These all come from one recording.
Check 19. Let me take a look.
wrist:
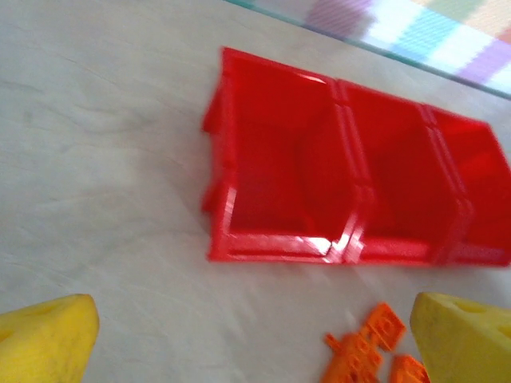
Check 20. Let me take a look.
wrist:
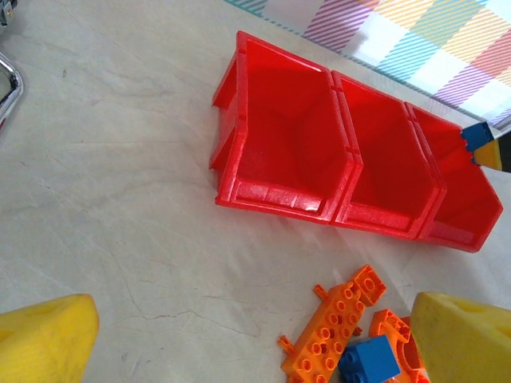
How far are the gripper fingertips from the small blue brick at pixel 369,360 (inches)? 8.5 inches
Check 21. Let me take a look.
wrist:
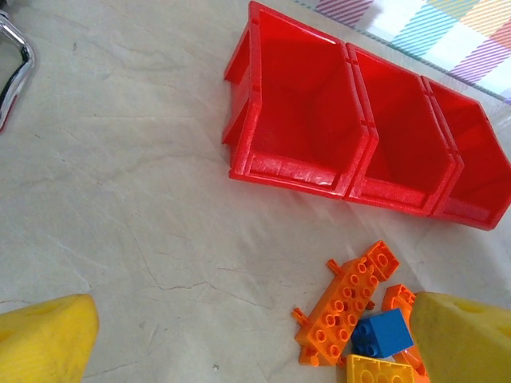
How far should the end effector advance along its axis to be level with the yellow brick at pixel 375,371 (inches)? 3.7 inches
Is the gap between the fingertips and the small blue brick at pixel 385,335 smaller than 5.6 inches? No
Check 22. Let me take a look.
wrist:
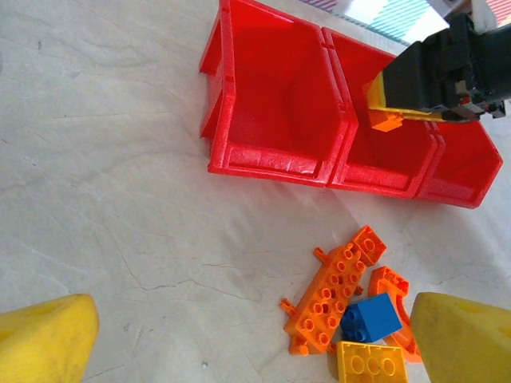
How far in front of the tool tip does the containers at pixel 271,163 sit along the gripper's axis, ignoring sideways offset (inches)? 7.8 inches
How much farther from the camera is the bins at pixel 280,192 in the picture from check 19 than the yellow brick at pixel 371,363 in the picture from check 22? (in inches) 2.7 inches
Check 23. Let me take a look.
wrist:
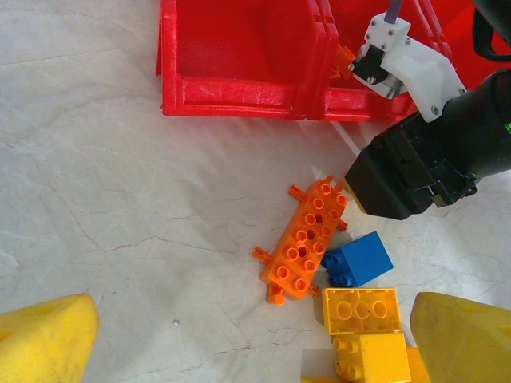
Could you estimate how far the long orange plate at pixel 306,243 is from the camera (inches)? 9.5 inches
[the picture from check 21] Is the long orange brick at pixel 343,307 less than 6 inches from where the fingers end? No
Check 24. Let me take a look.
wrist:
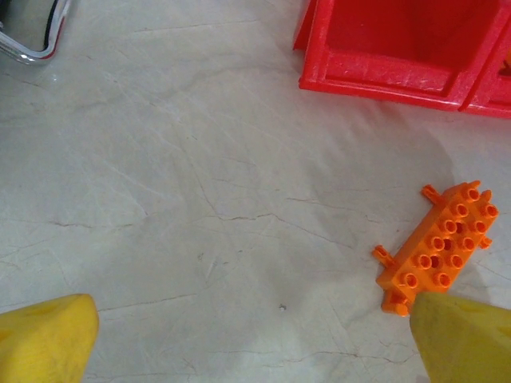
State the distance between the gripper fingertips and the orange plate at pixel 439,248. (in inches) 6.3 inches
